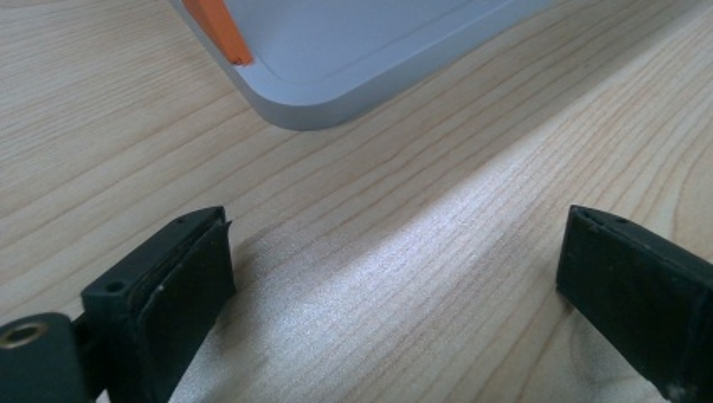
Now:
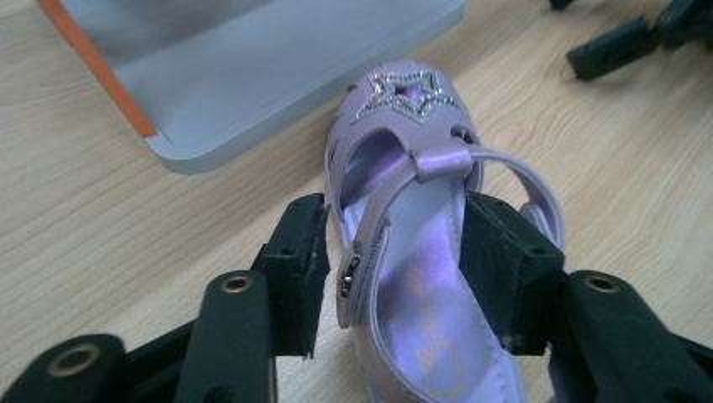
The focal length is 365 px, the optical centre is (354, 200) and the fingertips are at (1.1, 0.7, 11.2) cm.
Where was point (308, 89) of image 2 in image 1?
[481, 9]
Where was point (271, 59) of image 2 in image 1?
out of view
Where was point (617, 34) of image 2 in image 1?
out of view
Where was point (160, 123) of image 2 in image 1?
[254, 44]
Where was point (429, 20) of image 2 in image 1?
out of view
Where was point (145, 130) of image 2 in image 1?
[236, 54]
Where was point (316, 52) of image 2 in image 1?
out of view
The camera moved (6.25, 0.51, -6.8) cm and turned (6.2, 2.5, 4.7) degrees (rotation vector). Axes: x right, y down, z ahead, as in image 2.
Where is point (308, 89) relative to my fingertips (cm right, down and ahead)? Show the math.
Match in image 1: (481, 9)
Lens distortion: small
Without the rotation = (481, 9) rotated by (-6.2, -2.5, -4.7) degrees = (444, 50)
Shift in x = 444 - 308 = 136 px
Pixels from centre = 444 - 354 = 90 px
Depth = (focal length * move right - pixels from centre * move ahead) / shift = (365 * 6.25 - 90 * (-6.8)) / 136 = (2281.25 - (-612)) / 136 = 2893.25 / 136 = 21.3 cm
Right of the camera = (x - centre x) * depth / focal length = (308 - 354) * 21.3 / 365 = -2.7 cm
Down from the camera = (y - centre y) * depth / focal length = (89 - 200) * 21.3 / 365 = -6.5 cm
From the fingertips = (right, down, depth) - fingertips = (-2.7, -6.5, 21.3) - (1.1, 0.7, 11.2) = (-3.8, -7.2, 10.1) cm
Would closing now pinch that exact spot? no
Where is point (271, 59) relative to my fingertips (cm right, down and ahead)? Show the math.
Match in image 1: out of view, so can't triangulate
Estimated depth ~ 23.0 cm
Right of the camera = (x - centre x) * depth / focal length = (271 - 354) * 23.0 / 365 = -5.2 cm
Down from the camera = (y - centre y) * depth / focal length = (59 - 200) * 23.0 / 365 = -8.9 cm
From the fingertips = (right, down, depth) - fingertips = (-5.2, -8.9, 23.0) - (1.1, 0.7, 11.2) = (-6.3, -9.6, 11.8) cm
Would closing now pinch that exact spot? no
